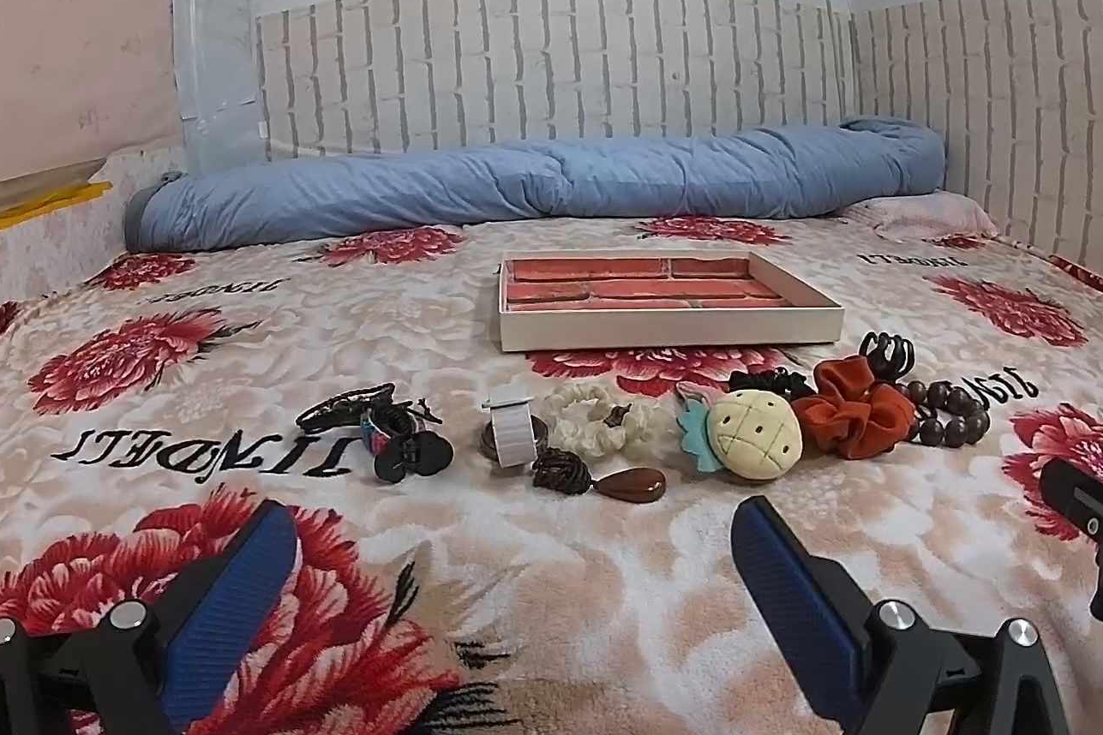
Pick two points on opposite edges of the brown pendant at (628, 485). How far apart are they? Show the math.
Actual span ~ 4.1 cm
Opposite edges: (592, 485), (666, 485)
Span in the image = 666 - 592 = 74 px
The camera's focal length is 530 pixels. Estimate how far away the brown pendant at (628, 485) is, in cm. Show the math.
Depth = focal length * actual span / span in the image = 530 * 4.1 / 74 = 29.4 cm
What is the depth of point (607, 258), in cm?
65.7
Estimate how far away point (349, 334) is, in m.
0.510
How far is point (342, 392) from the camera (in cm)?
40.0
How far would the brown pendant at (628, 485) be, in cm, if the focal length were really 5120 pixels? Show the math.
Depth = focal length * actual span / span in the image = 5120 * 4.1 / 74 = 283.7 cm
